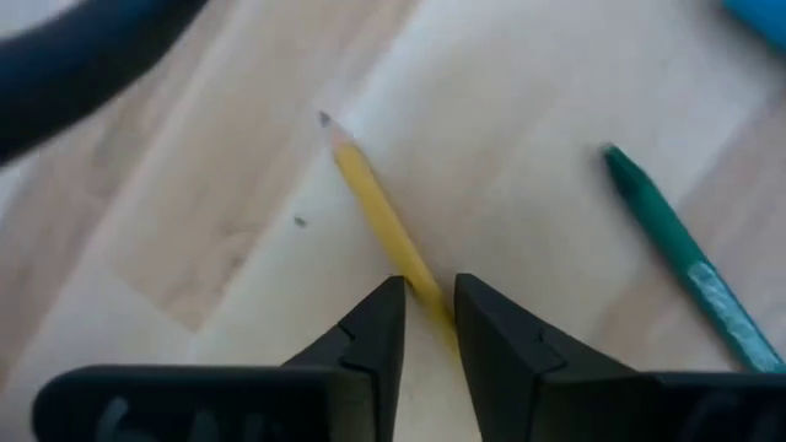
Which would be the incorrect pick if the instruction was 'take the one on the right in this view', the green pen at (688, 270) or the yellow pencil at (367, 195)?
the yellow pencil

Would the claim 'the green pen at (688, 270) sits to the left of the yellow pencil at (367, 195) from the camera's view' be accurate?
no

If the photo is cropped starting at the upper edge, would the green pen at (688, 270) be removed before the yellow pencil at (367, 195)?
no

